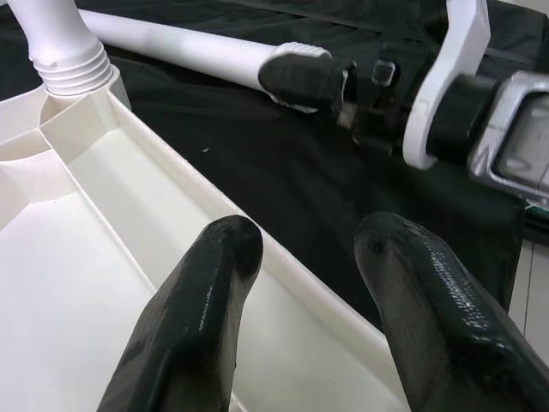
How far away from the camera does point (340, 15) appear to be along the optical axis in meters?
0.414

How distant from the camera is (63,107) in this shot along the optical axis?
238 millimetres

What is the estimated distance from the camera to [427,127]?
0.568 feet

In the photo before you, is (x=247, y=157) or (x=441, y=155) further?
(x=247, y=157)

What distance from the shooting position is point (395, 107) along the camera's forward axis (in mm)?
187

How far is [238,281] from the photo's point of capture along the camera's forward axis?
7.7cm

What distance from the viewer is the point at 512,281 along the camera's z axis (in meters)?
0.176

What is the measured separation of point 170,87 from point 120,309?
20.7 cm

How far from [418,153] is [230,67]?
0.188m

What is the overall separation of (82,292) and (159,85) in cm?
20.0

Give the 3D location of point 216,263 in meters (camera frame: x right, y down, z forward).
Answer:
(-0.011, 0.012, 0.072)

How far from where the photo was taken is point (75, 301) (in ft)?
0.558

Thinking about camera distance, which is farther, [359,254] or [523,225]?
[523,225]

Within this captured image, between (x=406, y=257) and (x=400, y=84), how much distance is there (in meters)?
0.137

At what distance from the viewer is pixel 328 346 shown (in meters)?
0.151

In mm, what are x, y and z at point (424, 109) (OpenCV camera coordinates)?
(75, -48, 171)

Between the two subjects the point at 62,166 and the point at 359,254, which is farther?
the point at 62,166

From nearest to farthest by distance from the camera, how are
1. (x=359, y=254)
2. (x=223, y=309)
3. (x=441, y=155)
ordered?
(x=223, y=309)
(x=359, y=254)
(x=441, y=155)

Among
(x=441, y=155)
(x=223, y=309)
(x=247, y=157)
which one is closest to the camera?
(x=223, y=309)

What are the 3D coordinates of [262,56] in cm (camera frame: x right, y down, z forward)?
(-0.8, -12.3, 28.5)

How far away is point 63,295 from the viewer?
0.173 metres

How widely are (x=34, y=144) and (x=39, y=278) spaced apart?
91 millimetres

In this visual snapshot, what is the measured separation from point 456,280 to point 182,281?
0.168 ft
